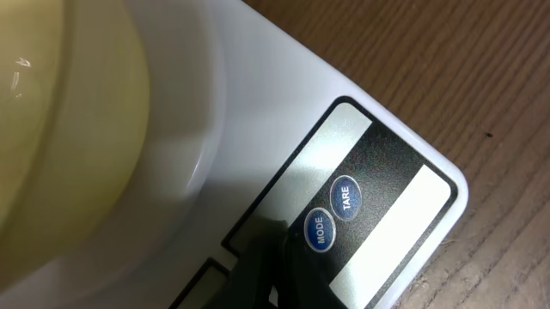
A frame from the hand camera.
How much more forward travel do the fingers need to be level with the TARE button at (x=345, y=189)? Around 11 mm.
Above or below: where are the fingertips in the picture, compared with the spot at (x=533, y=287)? Above.
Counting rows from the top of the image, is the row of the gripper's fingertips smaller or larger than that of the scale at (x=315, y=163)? Larger.
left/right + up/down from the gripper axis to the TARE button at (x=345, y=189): Right: 24 mm; up: 19 mm.
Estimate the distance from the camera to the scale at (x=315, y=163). Around 97 mm.
